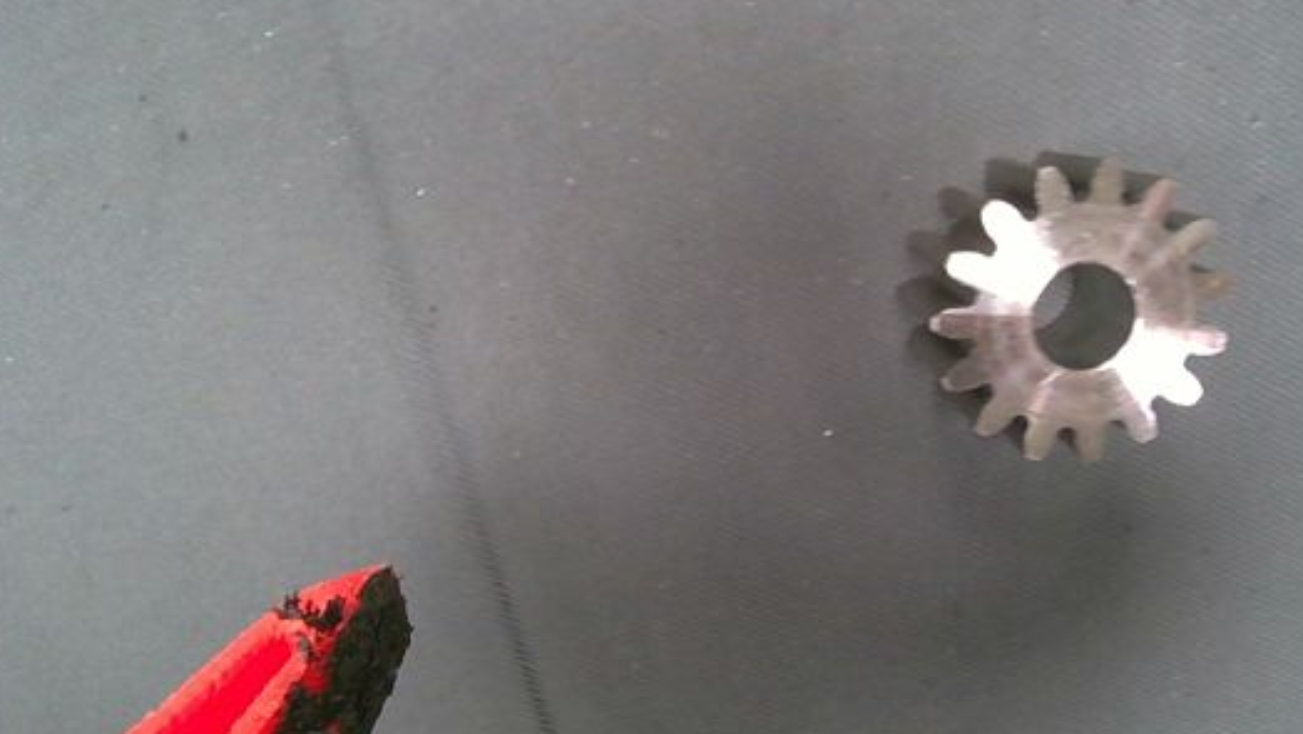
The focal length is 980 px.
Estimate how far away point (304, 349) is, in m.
0.152
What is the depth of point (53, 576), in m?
0.158
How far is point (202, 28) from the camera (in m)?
0.139
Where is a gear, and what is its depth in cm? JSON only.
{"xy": [1072, 394], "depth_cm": 15.6}
